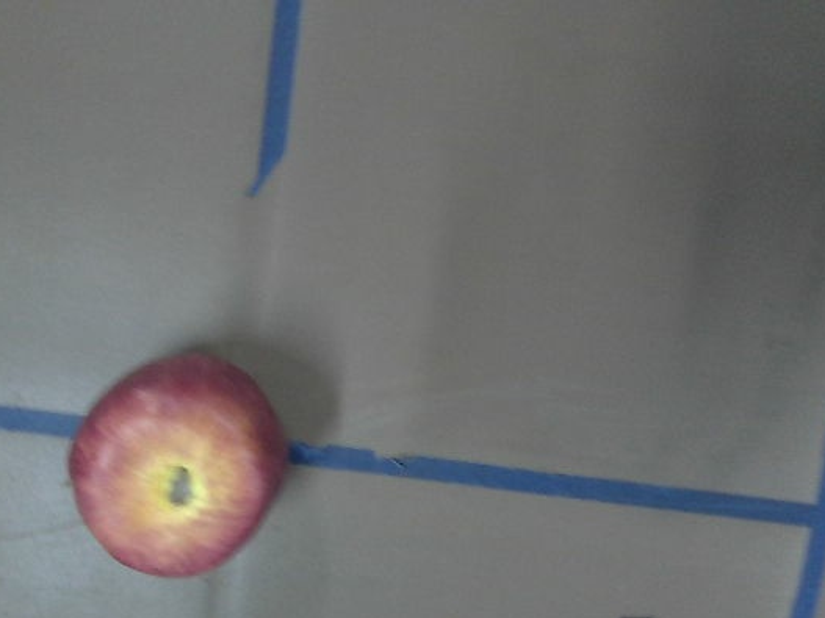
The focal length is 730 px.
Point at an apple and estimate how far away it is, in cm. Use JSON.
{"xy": [179, 454], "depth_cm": 24.1}
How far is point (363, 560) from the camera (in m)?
0.30
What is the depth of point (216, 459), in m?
0.24
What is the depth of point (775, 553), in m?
0.30
